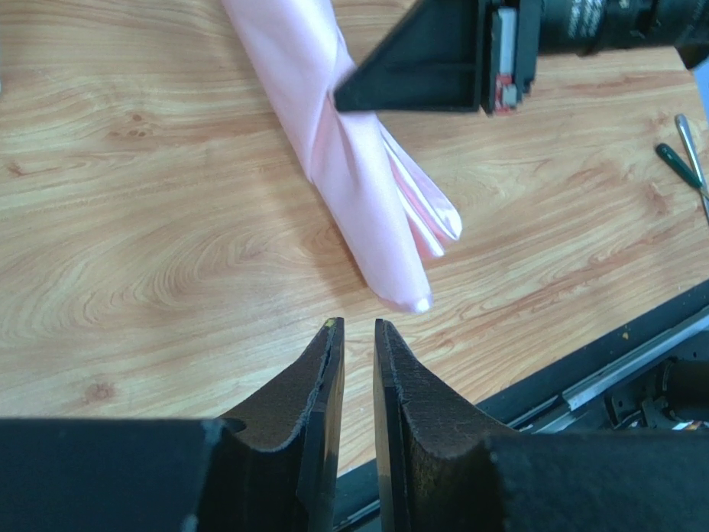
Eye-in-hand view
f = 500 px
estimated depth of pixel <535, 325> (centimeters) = 46
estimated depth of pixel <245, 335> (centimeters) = 34
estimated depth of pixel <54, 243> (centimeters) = 30
